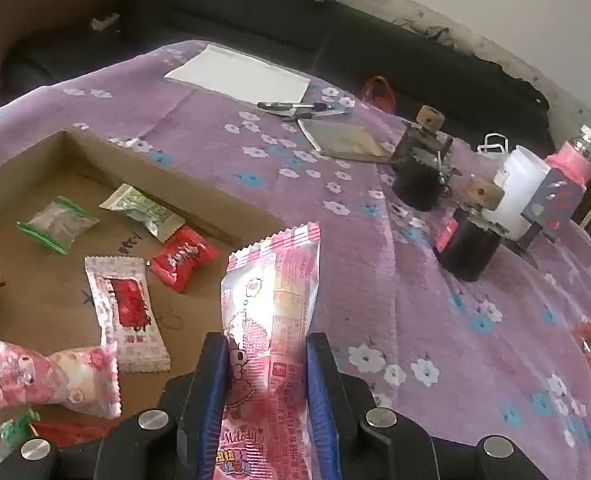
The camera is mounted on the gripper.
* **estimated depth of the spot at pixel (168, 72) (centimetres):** 50.6
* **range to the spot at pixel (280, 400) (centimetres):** 10.8
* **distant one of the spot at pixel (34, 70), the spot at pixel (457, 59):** spot at pixel (457, 59)
